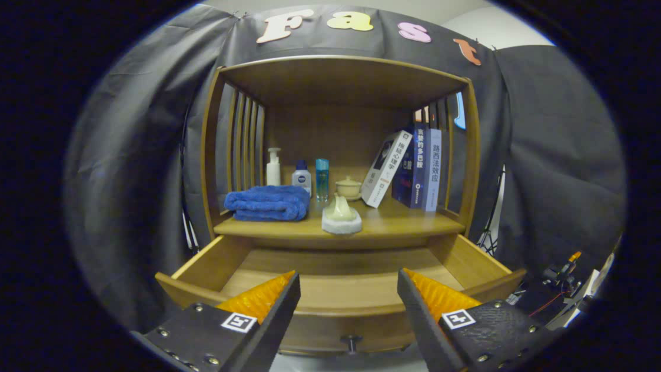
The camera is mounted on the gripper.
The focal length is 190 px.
Of the folded blue towel at (268, 204) and the pump bottle at (273, 166), the one nearer the lens is the folded blue towel.
The lidded cup at (348, 188) appears at a camera distance of 22 in.
The range offset of the small white bottle at (301, 178) beyond point (326, 270) is 8 in.
Point (229, 141) lies at roughly 16 in from the camera.
Between point (202, 266) and the cabinet at (346, 75), the lens is nearest to point (202, 266).
The distance between the camera and point (267, 295) comes out to 4 in.
In the depth comparison of point (192, 176) and point (284, 219), the closer one is point (284, 219).
